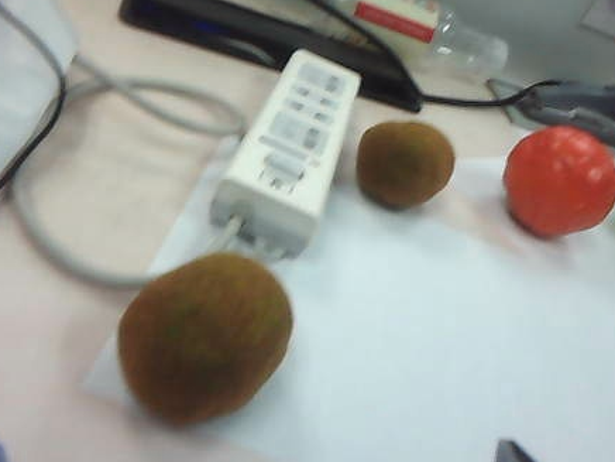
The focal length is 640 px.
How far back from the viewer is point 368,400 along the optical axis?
0.970 ft

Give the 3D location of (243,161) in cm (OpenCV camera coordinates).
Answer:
(-3.4, -3.7, 33.7)

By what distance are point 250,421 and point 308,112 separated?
0.688 ft

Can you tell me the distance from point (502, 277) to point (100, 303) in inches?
9.91

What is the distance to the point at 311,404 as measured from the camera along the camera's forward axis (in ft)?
0.926

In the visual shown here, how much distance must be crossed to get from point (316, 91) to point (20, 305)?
9.64 inches

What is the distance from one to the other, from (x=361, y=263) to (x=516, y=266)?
124 millimetres

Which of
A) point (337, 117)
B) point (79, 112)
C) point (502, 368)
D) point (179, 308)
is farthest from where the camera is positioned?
point (337, 117)

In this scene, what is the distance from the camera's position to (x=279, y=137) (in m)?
0.369

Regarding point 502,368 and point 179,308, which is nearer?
point 179,308

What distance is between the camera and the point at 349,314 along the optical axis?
333 mm

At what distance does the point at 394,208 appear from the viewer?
1.401 feet

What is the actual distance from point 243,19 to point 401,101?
15.5cm

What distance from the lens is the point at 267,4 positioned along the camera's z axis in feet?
2.037

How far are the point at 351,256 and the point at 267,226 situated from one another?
6.1 centimetres

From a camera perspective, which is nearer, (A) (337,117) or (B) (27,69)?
(B) (27,69)

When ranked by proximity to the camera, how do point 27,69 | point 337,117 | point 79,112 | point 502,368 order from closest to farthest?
1. point 27,69
2. point 502,368
3. point 79,112
4. point 337,117

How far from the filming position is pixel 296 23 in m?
0.597

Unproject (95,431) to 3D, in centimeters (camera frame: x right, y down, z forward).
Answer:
(-7.7, 7.2, 23.8)

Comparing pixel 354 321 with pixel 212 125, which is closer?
pixel 354 321

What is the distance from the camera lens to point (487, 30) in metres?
0.668

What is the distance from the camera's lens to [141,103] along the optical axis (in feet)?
1.243

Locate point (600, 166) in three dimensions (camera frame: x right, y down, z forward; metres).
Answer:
(0.197, -0.044, 0.431)
